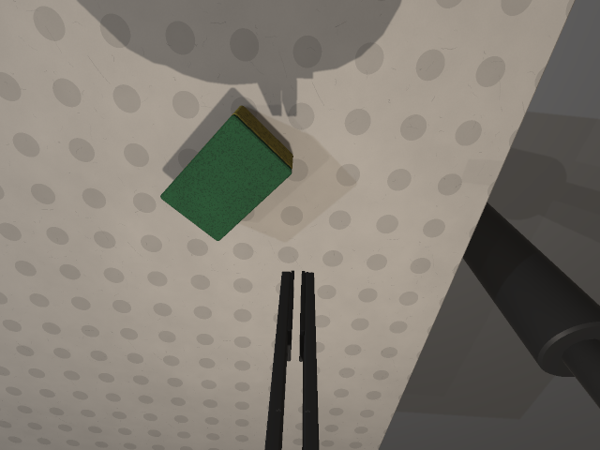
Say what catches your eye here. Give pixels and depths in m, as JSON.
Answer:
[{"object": "sponge", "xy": [230, 175], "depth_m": 0.228}]

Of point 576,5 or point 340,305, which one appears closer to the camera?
point 340,305

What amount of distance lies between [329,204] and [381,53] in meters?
0.120

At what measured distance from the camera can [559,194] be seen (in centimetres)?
121.0

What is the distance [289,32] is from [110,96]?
0.455ft

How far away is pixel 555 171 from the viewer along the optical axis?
3.815 ft

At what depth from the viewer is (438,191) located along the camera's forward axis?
0.274 meters

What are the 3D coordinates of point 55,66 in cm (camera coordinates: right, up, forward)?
(-17.2, 11.2, 22.8)

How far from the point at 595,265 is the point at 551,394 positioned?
0.944 meters

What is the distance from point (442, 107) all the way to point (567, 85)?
1130 millimetres

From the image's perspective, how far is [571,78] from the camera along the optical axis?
1007 millimetres

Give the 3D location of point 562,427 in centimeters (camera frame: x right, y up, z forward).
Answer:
(165.3, -127.0, 202.6)

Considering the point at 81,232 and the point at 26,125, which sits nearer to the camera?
the point at 26,125

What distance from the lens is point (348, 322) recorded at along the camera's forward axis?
14.00 inches

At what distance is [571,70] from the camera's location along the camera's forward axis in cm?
99.6

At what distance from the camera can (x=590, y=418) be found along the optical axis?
1.974m

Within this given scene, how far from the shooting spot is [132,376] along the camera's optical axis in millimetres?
409

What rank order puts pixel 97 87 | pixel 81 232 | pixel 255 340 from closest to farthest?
pixel 97 87 < pixel 81 232 < pixel 255 340
